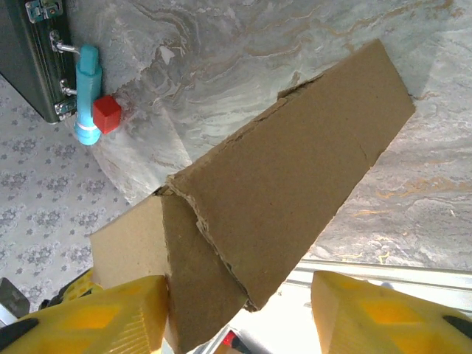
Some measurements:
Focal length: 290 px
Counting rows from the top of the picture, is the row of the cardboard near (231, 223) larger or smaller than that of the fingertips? The row number is smaller for the cardboard near (231, 223).
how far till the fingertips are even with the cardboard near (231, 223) It's 1.0 cm.
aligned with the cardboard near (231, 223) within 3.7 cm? yes
